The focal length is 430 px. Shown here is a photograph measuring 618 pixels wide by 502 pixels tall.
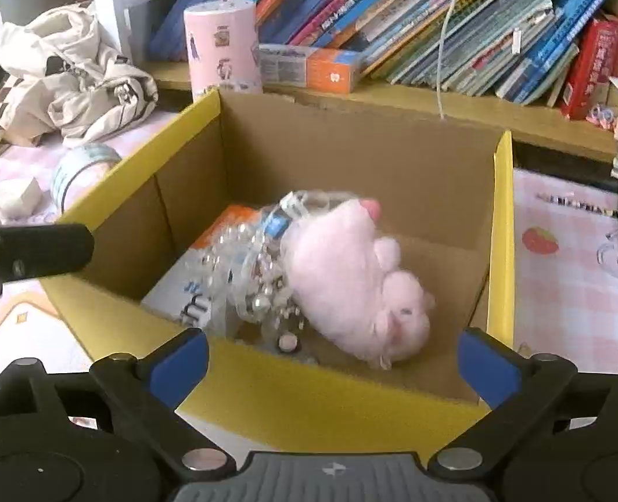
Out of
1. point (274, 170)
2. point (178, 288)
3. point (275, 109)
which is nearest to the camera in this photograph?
point (178, 288)

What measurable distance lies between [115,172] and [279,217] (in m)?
0.118

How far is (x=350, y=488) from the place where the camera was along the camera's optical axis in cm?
5.2

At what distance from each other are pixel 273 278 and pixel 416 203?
13.9cm

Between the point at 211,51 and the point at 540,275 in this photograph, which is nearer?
the point at 540,275

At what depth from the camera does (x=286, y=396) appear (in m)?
0.181

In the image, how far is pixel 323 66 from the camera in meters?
0.507

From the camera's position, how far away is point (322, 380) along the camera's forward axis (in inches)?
6.24

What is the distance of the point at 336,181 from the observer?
360 millimetres

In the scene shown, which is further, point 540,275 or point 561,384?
point 540,275

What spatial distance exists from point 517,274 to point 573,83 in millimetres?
302

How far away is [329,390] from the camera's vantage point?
163 millimetres

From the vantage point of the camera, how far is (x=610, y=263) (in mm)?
345

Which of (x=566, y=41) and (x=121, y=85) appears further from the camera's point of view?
(x=121, y=85)

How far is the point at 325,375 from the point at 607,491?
11.8cm

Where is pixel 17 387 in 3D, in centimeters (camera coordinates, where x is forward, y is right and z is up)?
(7.2, -6.0, -2.9)

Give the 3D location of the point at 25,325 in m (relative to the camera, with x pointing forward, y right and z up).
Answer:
(0.312, -0.244, -0.067)

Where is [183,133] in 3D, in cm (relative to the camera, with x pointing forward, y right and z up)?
(31.5, -9.6, 8.9)

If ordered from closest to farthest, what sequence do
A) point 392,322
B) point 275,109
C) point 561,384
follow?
point 561,384
point 392,322
point 275,109

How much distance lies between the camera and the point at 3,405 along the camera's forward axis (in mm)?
66

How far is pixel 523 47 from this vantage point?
449mm

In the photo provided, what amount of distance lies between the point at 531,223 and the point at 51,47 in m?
0.655

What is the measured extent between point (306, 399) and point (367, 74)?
477 millimetres
